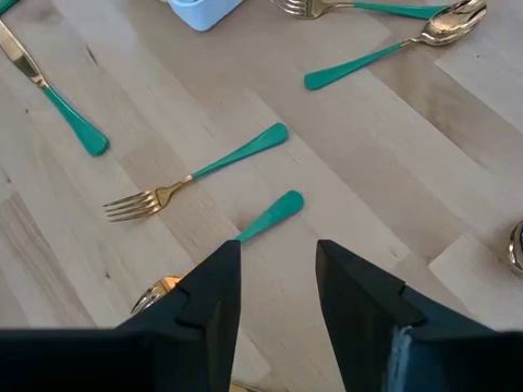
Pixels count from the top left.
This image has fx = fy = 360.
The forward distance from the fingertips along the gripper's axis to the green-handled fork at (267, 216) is 18.5 cm.
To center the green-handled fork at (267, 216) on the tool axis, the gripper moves 0.4 cm right and 7.0 cm down.
